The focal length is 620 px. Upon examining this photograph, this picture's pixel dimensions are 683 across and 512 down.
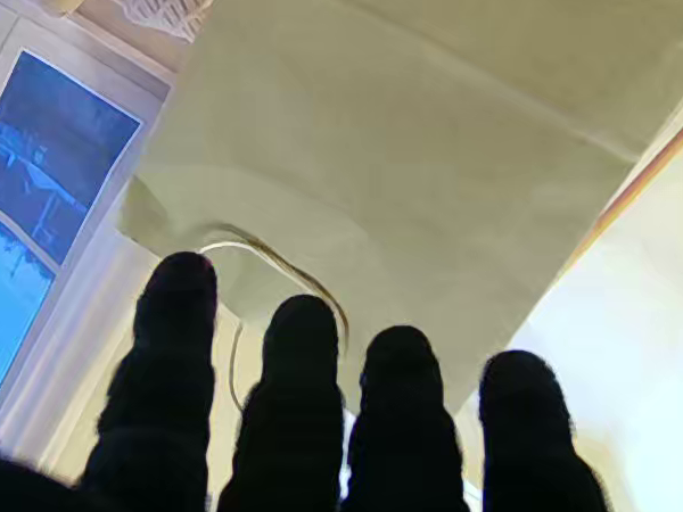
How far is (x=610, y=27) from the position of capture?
0.260 metres

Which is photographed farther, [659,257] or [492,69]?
[659,257]

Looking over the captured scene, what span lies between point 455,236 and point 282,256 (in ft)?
0.261

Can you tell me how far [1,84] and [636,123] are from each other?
33.46 inches

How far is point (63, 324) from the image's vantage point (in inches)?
31.33

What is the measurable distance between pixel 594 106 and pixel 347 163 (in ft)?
0.327

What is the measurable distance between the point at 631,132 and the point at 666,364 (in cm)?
45.8

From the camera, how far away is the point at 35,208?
81.4cm

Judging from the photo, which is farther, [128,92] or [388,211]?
[128,92]

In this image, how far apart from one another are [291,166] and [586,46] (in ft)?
0.422

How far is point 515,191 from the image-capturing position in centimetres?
27.0

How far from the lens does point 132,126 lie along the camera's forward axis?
0.784 m

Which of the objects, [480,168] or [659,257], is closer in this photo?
[480,168]

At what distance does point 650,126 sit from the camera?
25.7cm

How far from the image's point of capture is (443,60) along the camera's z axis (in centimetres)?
27.6

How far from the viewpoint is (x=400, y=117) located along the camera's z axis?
28.1 centimetres

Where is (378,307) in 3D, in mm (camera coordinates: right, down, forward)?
(15, 23, 286)

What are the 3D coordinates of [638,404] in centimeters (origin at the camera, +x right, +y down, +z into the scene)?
(28.1, 14.5, 64.6)

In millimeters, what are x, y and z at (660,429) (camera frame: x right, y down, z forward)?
(299, 167, 640)

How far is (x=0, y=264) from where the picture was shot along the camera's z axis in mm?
824

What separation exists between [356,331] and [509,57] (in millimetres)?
132
